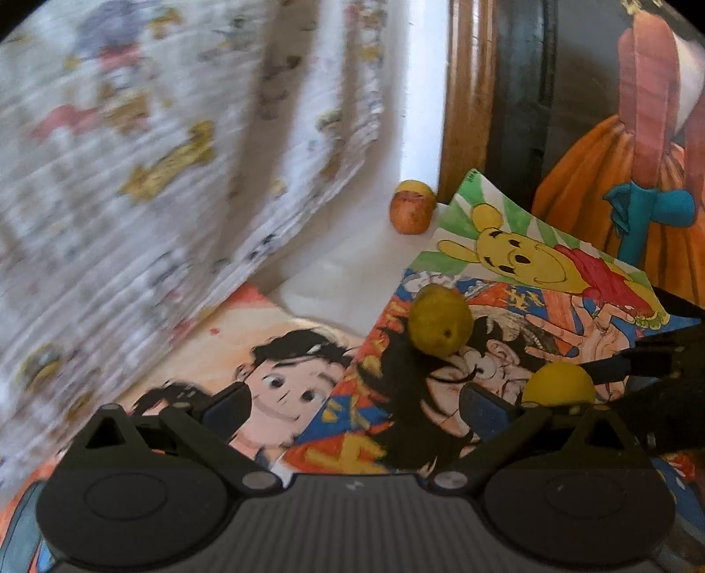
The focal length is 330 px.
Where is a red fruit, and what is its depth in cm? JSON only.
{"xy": [412, 214], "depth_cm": 43.2}
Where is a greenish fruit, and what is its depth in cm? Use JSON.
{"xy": [441, 320], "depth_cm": 24.3}
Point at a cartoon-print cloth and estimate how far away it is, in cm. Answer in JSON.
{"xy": [176, 154], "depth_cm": 16.0}
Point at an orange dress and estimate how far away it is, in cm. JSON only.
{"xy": [617, 154], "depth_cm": 46.7}
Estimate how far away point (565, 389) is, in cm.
18.1
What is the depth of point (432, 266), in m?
0.385
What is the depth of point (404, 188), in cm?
48.0
